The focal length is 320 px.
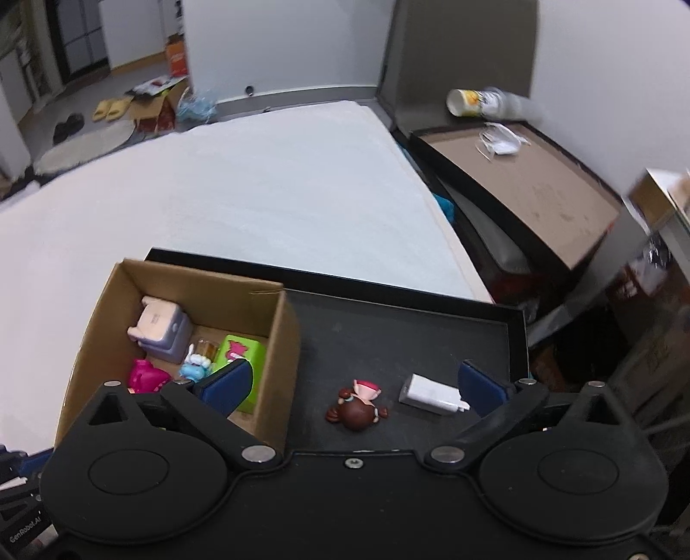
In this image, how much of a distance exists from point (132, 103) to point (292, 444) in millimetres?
1527

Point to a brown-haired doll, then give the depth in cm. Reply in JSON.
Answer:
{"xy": [357, 407], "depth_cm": 24.8}

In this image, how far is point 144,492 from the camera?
39mm

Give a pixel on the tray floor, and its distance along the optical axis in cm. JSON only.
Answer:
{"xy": [388, 336], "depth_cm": 31.1}

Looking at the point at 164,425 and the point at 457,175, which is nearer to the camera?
the point at 164,425

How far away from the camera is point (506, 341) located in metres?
0.319

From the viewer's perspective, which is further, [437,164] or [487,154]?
[487,154]

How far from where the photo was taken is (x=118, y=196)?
14.95 inches

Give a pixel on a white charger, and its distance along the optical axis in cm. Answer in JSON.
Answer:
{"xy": [428, 394], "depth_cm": 25.2}

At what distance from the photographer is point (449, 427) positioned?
271 millimetres

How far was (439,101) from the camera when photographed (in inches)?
23.93

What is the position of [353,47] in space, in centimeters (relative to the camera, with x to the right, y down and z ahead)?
(-0.2, -111.6, 119.8)

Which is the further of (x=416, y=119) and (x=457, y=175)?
(x=416, y=119)

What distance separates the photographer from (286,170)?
1.400ft

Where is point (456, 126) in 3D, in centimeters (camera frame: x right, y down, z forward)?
(20.3, -31.8, 55.9)

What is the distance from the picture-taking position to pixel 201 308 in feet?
0.836

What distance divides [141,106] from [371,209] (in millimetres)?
1328

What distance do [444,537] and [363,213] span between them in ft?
1.253

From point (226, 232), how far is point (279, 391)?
0.746 feet

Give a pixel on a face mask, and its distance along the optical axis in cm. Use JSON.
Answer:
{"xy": [502, 144], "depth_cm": 55.8}

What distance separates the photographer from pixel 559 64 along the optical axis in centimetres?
52.8

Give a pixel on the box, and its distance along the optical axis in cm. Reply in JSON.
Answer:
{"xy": [284, 344], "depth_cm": 22.1}

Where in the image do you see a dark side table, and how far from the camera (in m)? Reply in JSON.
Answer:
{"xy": [530, 189], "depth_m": 0.512}
